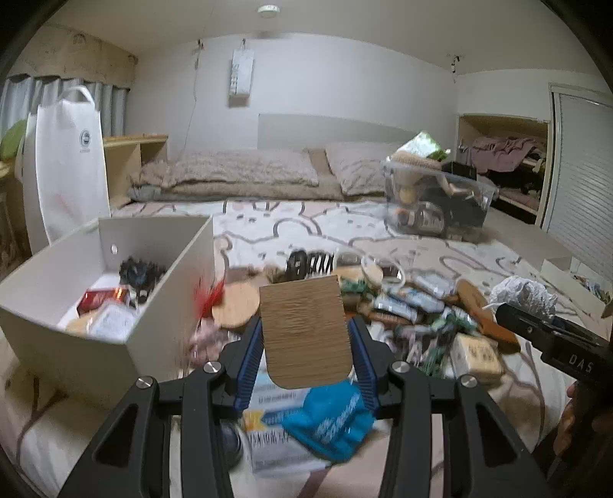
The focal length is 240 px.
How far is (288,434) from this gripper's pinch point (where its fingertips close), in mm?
105

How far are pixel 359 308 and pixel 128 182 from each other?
3.635 ft

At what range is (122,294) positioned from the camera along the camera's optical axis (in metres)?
0.280

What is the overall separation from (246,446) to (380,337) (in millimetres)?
176

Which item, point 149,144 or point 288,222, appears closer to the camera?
point 288,222

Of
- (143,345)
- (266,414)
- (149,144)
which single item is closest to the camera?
(143,345)

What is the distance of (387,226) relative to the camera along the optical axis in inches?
27.33

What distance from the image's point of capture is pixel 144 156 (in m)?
1.079

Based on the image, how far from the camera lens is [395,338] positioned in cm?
23.9

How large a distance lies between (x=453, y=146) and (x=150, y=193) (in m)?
1.911

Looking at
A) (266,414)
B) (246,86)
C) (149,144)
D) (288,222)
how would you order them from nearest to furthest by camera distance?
(266,414) < (288,222) < (246,86) < (149,144)

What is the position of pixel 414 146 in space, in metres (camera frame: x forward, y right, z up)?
(0.596, 0.335, 0.354)

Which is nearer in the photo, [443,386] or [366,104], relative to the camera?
[443,386]

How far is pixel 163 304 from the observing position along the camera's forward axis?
0.557 ft

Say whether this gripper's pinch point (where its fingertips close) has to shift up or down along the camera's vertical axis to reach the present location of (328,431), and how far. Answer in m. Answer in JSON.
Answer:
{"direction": "down", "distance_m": 0.095}

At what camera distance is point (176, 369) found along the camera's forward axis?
18.5 centimetres

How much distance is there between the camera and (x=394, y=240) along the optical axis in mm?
605

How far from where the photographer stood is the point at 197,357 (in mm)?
212

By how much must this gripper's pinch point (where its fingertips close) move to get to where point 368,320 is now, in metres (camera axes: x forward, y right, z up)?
(0.162, 0.085, -0.041)

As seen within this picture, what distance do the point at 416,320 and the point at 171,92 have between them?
62.53 inches

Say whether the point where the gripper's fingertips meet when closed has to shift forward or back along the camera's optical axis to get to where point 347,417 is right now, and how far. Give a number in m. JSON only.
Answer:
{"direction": "forward", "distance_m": 0.025}

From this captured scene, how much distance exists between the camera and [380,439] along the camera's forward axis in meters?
0.158

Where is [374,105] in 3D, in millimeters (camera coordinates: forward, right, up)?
(1167, 430, 965)

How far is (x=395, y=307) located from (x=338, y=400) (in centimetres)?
16.5

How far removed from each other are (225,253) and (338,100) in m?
1.192

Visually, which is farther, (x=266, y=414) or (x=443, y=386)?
(x=266, y=414)

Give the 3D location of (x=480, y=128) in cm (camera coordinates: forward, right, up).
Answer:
(120.2, 136.0, 103.6)
